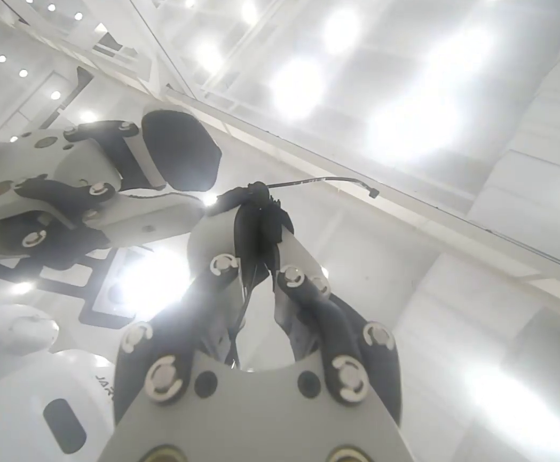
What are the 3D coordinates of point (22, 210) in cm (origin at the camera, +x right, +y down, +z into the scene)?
(-12.5, -1.0, 10.5)

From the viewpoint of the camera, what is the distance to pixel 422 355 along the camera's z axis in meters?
2.47

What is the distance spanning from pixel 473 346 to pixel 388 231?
1.35 meters

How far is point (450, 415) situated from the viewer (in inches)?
90.88

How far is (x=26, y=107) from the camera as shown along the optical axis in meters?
4.52

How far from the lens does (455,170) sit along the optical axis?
107.74 inches

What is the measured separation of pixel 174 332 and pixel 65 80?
7.42 m

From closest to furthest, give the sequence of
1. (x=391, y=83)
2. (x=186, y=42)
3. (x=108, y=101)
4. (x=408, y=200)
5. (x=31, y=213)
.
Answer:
(x=31, y=213)
(x=408, y=200)
(x=391, y=83)
(x=186, y=42)
(x=108, y=101)

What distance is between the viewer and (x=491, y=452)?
2245 millimetres

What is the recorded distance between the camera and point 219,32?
150.09 inches

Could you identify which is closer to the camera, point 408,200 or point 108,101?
point 408,200

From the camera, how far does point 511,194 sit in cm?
197.2

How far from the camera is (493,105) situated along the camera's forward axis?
272.4 centimetres

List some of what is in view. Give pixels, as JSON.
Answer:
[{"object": "tie", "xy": [318, 181]}]

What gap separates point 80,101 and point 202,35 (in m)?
3.20

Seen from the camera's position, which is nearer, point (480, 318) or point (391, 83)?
point (480, 318)

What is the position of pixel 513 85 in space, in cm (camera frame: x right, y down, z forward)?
(252.5, -160.2, 268.1)

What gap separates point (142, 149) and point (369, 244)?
3.34m
